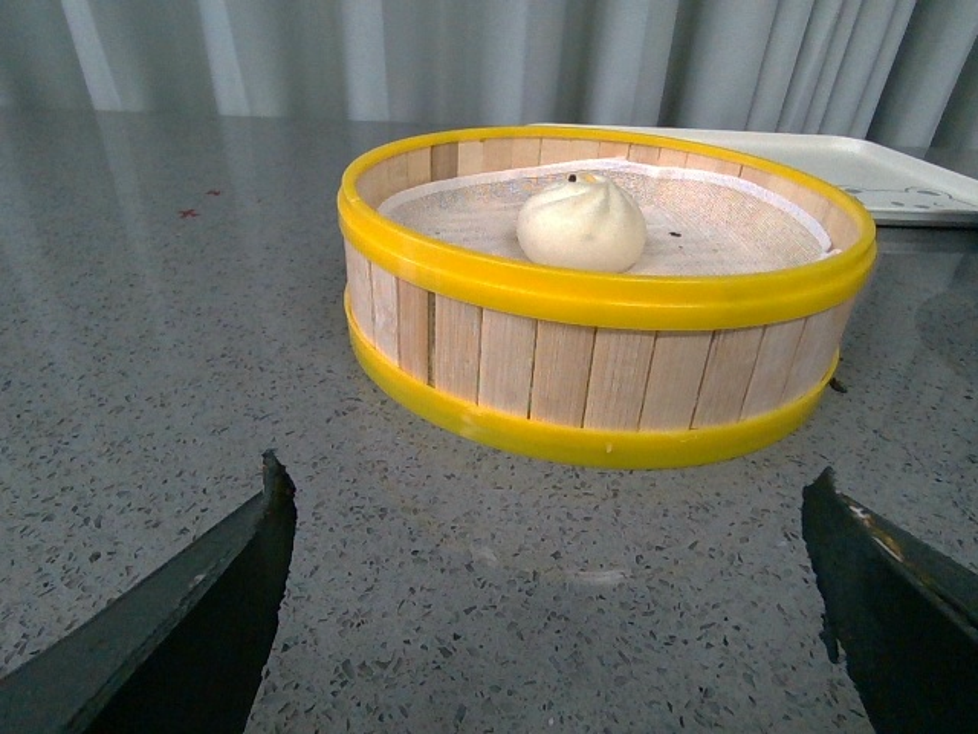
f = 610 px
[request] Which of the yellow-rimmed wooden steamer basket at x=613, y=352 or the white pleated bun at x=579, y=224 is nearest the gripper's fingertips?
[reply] yellow-rimmed wooden steamer basket
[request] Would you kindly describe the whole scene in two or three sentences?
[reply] A round, wooden-sided basket with yellow rims sits on a speckled grey surface, with a pale pleated bun inside it. A white tray lies behind it to the right, in front of a pale, ribbed or draped backdrop. Two dark gripper fingers reach in from the lower corners.
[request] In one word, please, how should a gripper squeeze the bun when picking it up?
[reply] Gently
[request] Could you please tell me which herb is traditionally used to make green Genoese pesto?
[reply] Fresh basil
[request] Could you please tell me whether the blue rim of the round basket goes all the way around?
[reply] The rim is yellow, not blue.
